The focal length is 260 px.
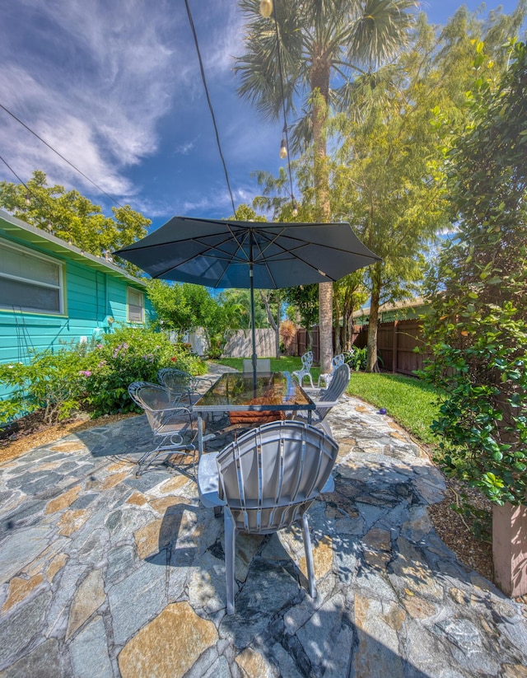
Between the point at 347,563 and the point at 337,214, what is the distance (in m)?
7.46

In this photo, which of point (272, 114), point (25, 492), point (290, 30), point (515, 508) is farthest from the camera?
point (272, 114)

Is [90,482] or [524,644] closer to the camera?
[524,644]

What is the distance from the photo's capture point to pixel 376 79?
6859 millimetres

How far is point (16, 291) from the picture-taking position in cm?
438

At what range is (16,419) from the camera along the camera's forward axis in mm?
4195

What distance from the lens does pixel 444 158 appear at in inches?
68.8

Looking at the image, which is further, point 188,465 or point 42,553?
point 188,465

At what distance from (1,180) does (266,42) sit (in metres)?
15.0

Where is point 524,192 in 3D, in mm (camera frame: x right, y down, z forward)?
(1420, -796, 1439)

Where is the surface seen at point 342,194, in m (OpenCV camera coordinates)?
(2.08, -3.82, 7.02)

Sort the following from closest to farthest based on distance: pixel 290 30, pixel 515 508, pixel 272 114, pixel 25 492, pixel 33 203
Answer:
pixel 515 508 → pixel 25 492 → pixel 290 30 → pixel 272 114 → pixel 33 203

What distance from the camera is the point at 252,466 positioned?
134 cm

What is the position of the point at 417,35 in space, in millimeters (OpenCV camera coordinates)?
(3723, -7308, 6391)

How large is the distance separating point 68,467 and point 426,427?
454cm

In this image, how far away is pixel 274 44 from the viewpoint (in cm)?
693

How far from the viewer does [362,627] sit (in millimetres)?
1341

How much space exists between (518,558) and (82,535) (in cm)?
282

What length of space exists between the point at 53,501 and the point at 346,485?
8.79ft

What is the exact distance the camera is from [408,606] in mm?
1447

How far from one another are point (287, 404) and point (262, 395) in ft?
1.47

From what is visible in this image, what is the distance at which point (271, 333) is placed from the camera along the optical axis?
54.5ft

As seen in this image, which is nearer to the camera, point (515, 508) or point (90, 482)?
point (515, 508)
